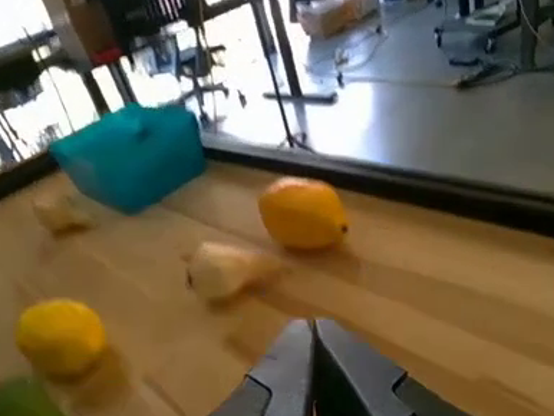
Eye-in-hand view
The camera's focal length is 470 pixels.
- Which of the green fruit and the blue basket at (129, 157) is closer to the fingertips of the robot arm?
a) the green fruit b) the blue basket
- a) the green fruit
- If we only count the gripper's forward direction, how far is the yellow lemon at (302, 213) from the fingertips?
a) 0.223 m b) 0.107 m
- a) 0.223 m
- does the gripper's pointing line pass within 0.049 m of the yellow lemon at (302, 213)
a) Yes b) No
- a) Yes
